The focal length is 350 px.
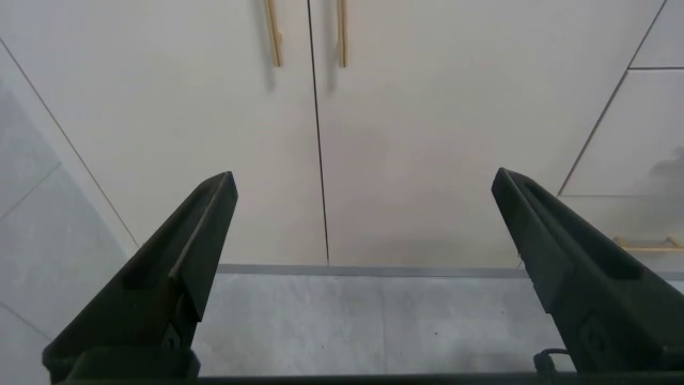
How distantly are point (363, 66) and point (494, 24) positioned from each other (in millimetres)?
164

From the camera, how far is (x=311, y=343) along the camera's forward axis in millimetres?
750

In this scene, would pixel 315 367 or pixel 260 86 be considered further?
pixel 315 367

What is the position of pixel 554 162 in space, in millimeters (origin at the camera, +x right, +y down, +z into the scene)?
(342, -58, 552)

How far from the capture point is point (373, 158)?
0.559m

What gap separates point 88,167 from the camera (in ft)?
1.967

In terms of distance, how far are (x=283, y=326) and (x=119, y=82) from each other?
0.565 metres

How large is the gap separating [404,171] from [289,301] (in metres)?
0.441

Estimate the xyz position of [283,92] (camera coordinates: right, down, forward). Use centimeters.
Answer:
(-7.7, -14.8, 48.8)

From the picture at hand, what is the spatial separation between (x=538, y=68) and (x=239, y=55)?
38.9 cm

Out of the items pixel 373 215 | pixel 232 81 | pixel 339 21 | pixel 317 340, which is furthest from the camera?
pixel 317 340

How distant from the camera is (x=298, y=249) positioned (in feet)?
2.385

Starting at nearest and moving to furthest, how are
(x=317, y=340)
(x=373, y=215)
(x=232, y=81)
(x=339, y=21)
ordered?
(x=339, y=21) < (x=232, y=81) < (x=373, y=215) < (x=317, y=340)

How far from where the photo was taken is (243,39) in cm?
43.9

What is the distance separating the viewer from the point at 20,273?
526mm

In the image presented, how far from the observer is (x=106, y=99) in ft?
1.663

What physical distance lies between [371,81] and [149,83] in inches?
12.19

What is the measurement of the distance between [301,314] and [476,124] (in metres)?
0.552

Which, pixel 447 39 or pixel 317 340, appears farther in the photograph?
pixel 317 340

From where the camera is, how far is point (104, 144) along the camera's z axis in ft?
1.850

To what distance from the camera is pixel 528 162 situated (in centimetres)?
55.3

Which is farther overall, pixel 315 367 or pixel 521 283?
pixel 521 283

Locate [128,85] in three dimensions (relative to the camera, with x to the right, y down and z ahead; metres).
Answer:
(-0.296, -0.160, 0.490)
